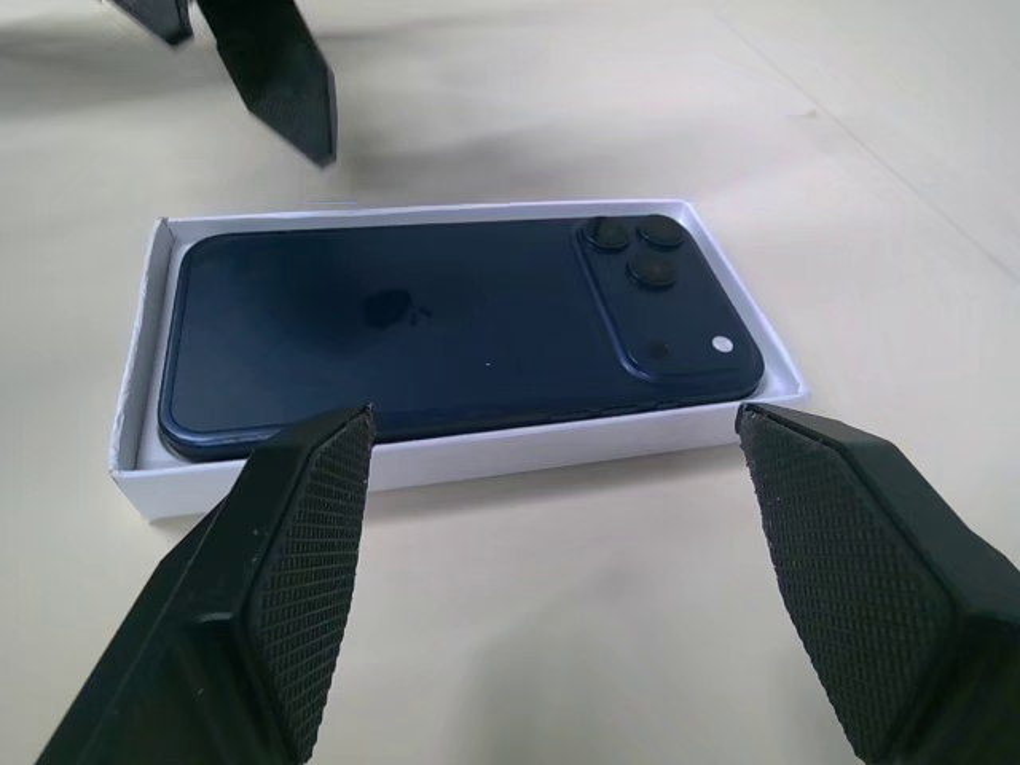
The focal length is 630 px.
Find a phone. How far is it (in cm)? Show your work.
Pixel: (486, 351)
Edges: (168, 350), (737, 312)
Apparent size = √((737 − 168)² + (350 − 312)²) = 570 px
Actual size ≈ 15.5 cm
Depth = focal length × actual size / apparent size = 630 × 15.5 / 570 = 17.1 cm
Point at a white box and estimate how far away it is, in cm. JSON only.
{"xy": [168, 486], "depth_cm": 13.5}
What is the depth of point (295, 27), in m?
0.17
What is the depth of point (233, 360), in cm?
15.5
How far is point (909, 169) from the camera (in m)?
0.28
